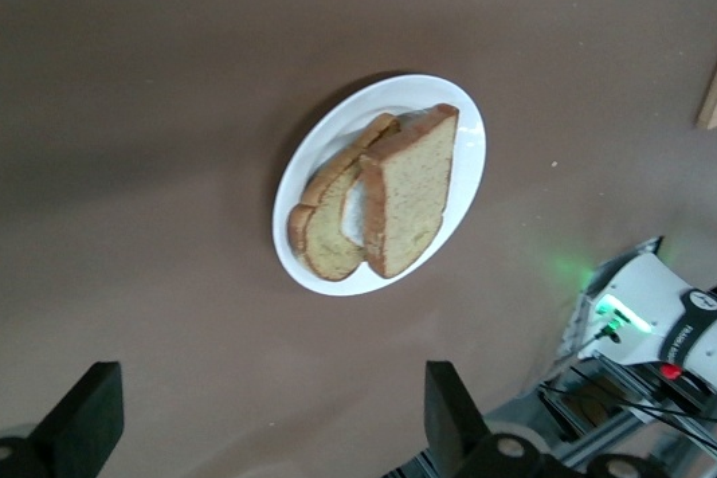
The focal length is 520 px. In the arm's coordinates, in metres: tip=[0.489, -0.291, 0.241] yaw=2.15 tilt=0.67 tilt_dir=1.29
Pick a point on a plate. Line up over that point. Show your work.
Plate: at (408, 93)
Spot straight below the gripper: (123, 97)
Error right in the picture ≈ 0.221 m
Error up in the picture ≈ -0.038 m
Picture right, in the arm's axes = (cos(yaw), sin(yaw)) = (cos(2.15), sin(2.15)) = (-0.547, 0.837)
Picture up, in the arm's axes = (-sin(yaw), cos(yaw)) = (-0.837, -0.547)
Move = error right × picture right + error up × picture up = 0.221 × (-0.547, 0.837) + (-0.038) × (-0.837, -0.547) = (-0.089, 0.206) m
Goal = tip + move = (0.489, -0.291) + (-0.089, 0.206) = (0.400, -0.085) m
Distance to move = √((-0.089)² + 0.206²) = 0.224 m
Lined up before the move (within 0.02 m)? 0.224 ≥ 0.02, so no
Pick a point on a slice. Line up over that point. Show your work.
Slice: at (406, 167)
Spot straight below the gripper: (123, 97)
Error right in the picture ≈ 0.188 m
Error up in the picture ≈ -0.075 m
Picture right, in the arm's axes = (cos(yaw), sin(yaw)) = (cos(2.15), sin(2.15)) = (-0.547, 0.837)
Picture up, in the arm's axes = (-sin(yaw), cos(yaw)) = (-0.837, -0.547)
Move = error right × picture right + error up × picture up = 0.188 × (-0.547, 0.837) + (-0.075) × (-0.837, -0.547) = (-0.040, 0.198) m
Goal = tip + move = (0.489, -0.291) + (-0.040, 0.198) = (0.449, -0.093) m
Distance to move = √((-0.040)² + 0.198²) = 0.202 m
Lined up before the move (within 0.02 m)? 0.202 ≥ 0.02, so no
